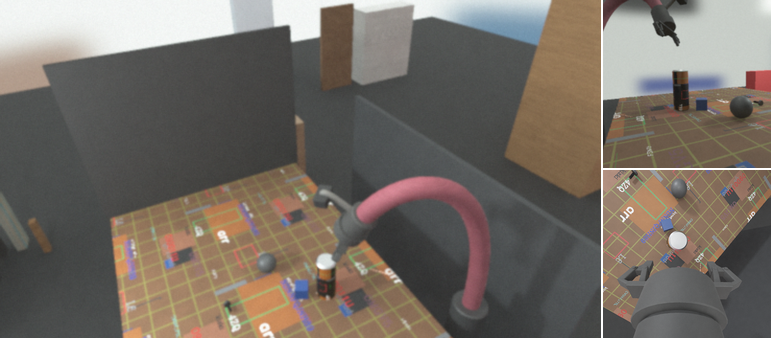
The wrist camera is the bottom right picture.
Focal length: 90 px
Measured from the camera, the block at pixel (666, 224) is 31.4 cm away.
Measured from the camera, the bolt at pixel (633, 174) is 29.0 cm away.
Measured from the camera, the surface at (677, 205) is 35.3 cm away.
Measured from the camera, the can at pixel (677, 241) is 23.3 cm away.
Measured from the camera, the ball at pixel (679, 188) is 29.6 cm away.
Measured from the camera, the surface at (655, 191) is 32.6 cm away.
